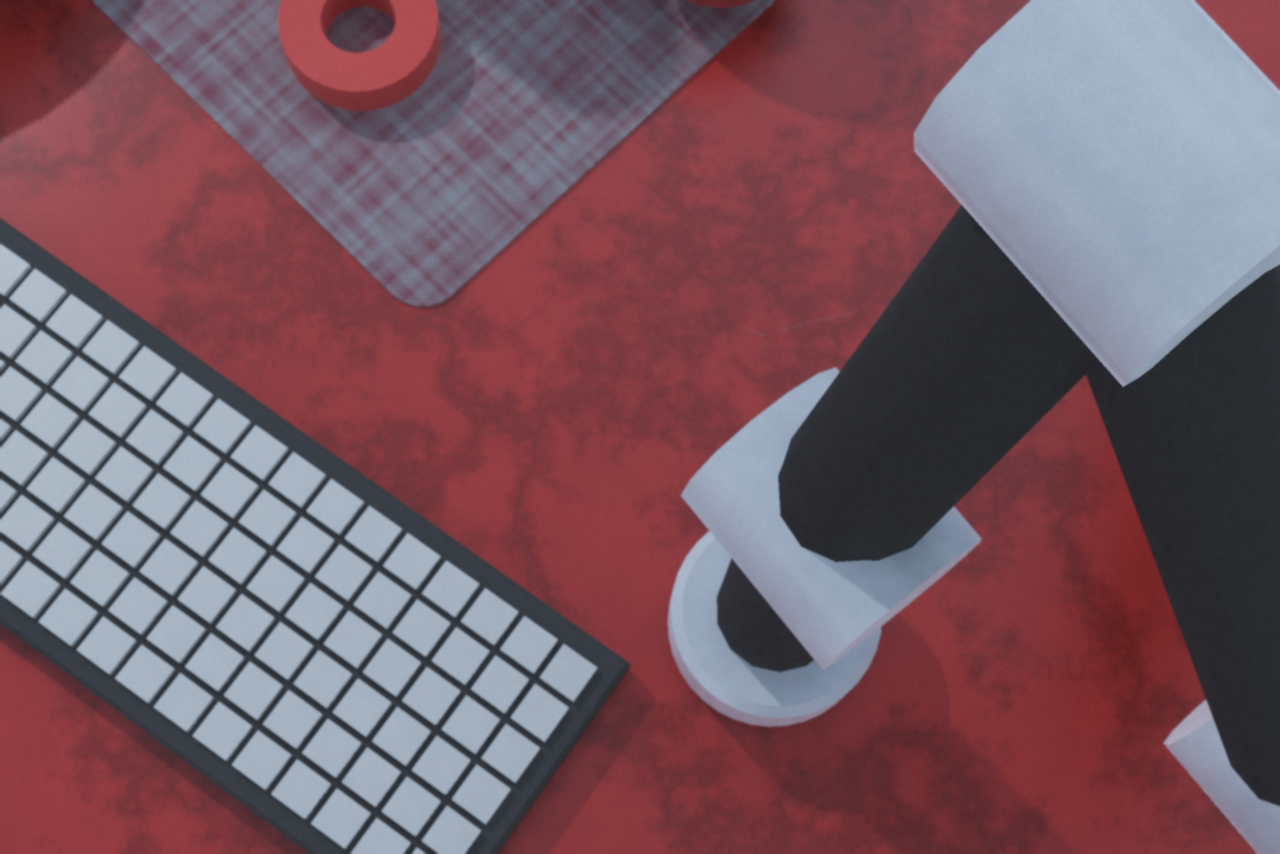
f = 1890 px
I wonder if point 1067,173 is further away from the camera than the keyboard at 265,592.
nope

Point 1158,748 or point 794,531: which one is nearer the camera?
point 794,531

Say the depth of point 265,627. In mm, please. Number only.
736

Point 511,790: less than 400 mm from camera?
nope

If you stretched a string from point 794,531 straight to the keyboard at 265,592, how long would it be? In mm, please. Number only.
275

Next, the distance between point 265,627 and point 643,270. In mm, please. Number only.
215

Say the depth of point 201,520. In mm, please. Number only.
747

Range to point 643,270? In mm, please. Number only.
799

